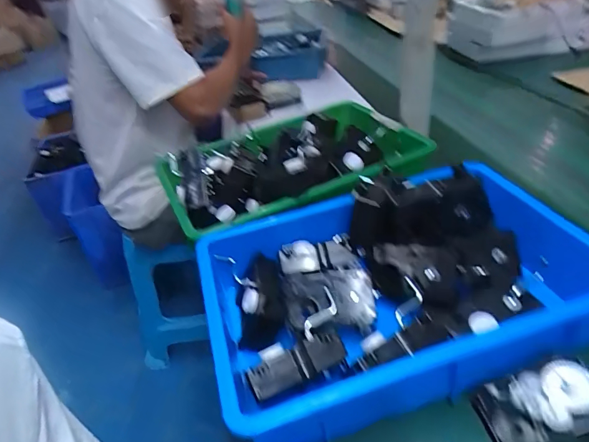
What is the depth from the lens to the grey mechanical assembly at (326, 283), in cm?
49.6
